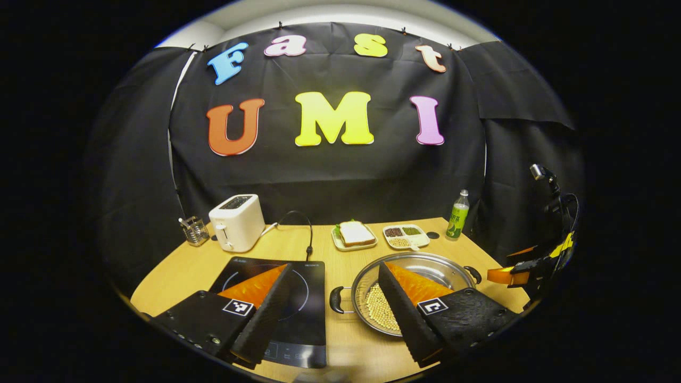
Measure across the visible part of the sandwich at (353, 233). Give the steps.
True span ≈ 10.3 cm
Edges: (339, 235), (370, 231)
Apparent span = sqrt((370 - 339)^2 + (235 - 231)^2) = 31 px
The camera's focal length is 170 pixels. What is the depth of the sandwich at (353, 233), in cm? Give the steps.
Distance from the camera = focal length * true span / apparent span = 170 * 10.3 / 31 = 56.5 cm
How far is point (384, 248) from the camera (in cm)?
50.3
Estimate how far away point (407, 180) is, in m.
0.742
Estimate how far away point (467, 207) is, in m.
0.442
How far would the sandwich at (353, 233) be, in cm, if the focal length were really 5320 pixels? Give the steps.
Distance from the camera = focal length * true span / apparent span = 5320 * 10.3 / 31 = 1767.6 cm
